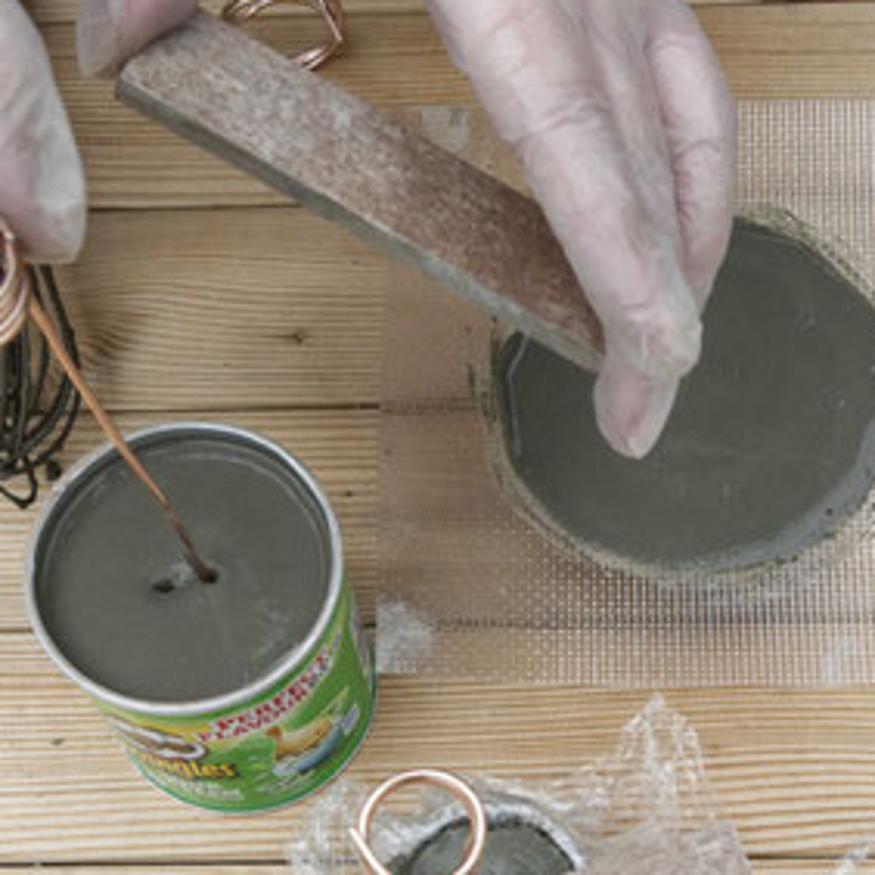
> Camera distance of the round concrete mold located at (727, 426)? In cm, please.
Around 52.1 centimetres.
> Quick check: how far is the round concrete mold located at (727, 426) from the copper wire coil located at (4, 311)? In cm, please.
Around 20.5 centimetres.
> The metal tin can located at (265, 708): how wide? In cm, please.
Around 6.3 centimetres.
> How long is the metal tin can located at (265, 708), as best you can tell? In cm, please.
Around 9.4 centimetres.
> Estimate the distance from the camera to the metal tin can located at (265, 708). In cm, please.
Around 44.6 centimetres.
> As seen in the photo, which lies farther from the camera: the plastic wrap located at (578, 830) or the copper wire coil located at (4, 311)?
The plastic wrap.
